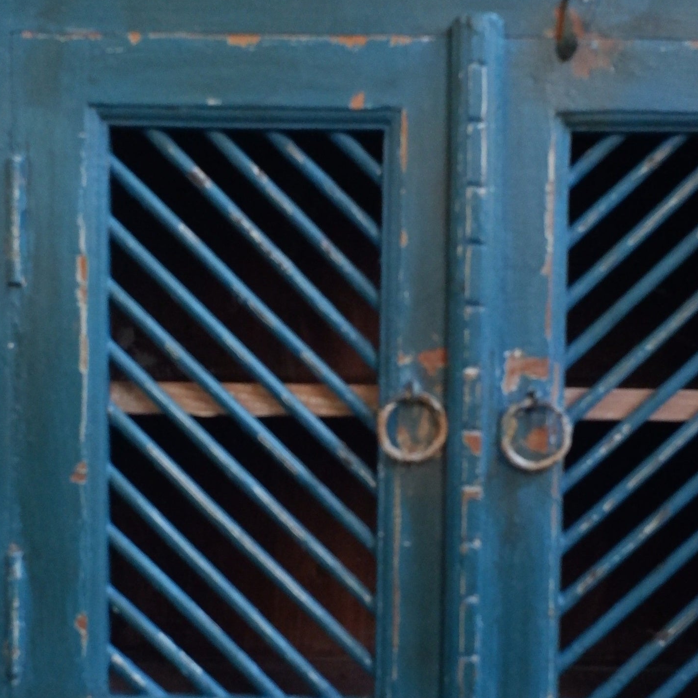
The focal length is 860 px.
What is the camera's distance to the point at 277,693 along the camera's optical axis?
0.78 meters

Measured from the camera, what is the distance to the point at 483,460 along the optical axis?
74cm

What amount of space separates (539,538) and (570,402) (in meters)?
0.13

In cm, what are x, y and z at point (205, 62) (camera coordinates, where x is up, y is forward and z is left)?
(24, 72, 12)

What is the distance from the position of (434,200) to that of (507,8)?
17cm

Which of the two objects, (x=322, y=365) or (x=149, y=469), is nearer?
(x=322, y=365)

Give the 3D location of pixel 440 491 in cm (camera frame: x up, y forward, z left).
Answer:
(-12, 75, -8)

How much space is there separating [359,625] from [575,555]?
0.27 metres

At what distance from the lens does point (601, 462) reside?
0.97 metres

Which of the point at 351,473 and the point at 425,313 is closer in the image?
the point at 425,313

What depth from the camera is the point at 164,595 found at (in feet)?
2.79

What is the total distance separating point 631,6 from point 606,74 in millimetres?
62

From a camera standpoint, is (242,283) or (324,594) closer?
(242,283)

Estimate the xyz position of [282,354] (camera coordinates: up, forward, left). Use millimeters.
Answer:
(-6, 995, 77)

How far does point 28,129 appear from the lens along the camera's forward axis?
0.72 m

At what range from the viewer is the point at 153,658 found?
3.10ft

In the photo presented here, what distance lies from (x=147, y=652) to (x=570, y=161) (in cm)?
68

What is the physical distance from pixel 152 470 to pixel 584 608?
0.53 meters

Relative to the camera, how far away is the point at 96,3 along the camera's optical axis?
0.72 m

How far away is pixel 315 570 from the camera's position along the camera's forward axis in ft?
3.39

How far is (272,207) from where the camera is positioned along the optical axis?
963 mm
